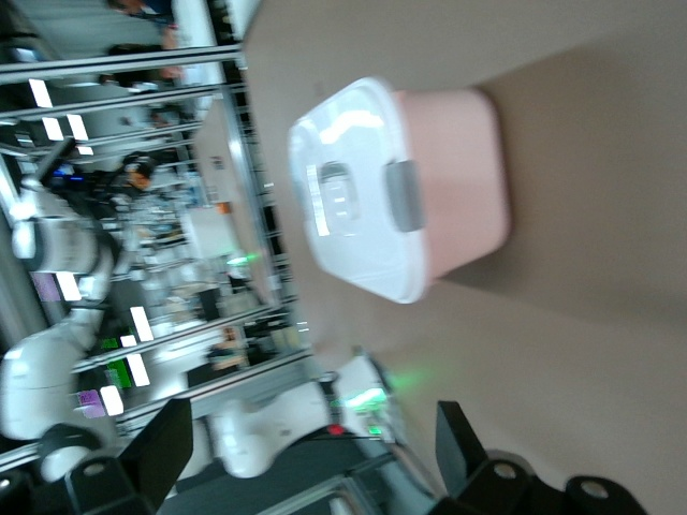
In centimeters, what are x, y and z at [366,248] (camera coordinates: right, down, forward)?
(2.5, -1.3, 50.4)

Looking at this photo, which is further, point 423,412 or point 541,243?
point 423,412

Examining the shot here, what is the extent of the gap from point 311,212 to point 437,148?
0.899 ft

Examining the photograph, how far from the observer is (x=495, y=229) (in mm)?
478

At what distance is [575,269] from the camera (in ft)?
1.38

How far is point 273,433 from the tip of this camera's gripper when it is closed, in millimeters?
946

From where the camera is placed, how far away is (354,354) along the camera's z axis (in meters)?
1.18

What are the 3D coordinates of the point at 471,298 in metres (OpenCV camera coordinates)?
(0.180, 0.057, 0.595)

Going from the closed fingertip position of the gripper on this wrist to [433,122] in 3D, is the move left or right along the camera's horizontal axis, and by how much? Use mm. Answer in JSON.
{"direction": "right", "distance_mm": 97}

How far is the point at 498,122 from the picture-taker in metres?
0.46

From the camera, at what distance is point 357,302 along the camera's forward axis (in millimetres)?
1029

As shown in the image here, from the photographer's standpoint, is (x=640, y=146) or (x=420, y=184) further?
(x=420, y=184)

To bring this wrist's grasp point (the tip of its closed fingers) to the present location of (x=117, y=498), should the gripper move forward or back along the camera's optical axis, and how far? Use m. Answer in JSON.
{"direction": "back", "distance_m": 0.069}

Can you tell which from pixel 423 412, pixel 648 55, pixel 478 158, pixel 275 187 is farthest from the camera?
pixel 275 187

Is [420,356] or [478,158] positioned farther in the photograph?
[420,356]

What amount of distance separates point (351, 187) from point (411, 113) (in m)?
0.12

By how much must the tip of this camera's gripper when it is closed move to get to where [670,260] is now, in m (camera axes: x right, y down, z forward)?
(0.274, -0.059, 0.170)

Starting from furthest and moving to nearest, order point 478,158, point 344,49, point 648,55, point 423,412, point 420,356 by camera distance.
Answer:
1. point 423,412
2. point 420,356
3. point 344,49
4. point 478,158
5. point 648,55

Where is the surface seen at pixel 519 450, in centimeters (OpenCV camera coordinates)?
(24.8, 27.4, 59.1)

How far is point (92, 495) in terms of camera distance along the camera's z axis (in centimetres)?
9.6

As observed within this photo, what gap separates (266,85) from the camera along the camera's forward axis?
4.033 ft

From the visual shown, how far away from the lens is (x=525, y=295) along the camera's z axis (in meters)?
0.49

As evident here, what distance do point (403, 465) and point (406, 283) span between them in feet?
2.61

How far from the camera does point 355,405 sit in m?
1.03

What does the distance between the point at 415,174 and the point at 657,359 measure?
27.4 centimetres

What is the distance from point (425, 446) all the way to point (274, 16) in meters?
1.07

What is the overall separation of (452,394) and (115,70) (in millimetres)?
1409
